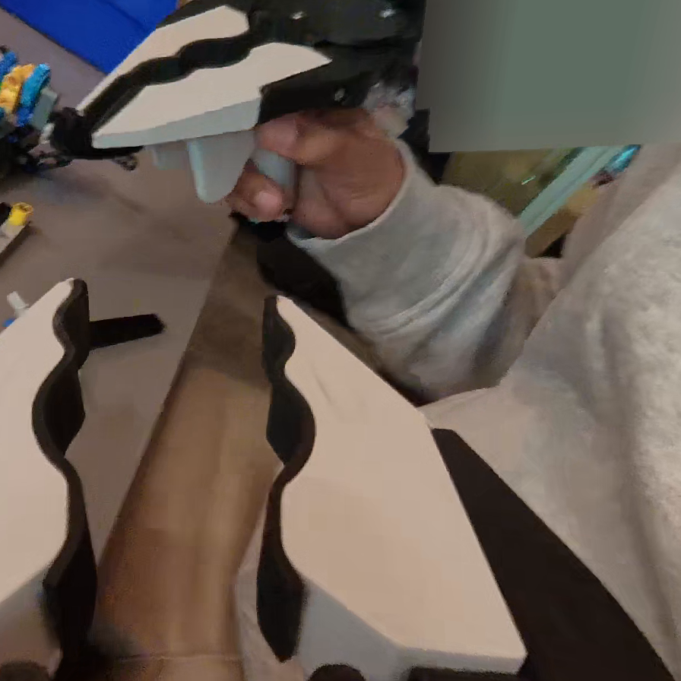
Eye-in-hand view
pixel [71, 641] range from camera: 7 centimetres
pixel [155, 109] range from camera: 22 centimetres
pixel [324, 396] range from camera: 10 centimetres
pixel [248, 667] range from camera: 21 centimetres
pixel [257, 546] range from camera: 25 centimetres
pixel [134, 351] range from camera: 27 centimetres
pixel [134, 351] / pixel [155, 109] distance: 11 centimetres
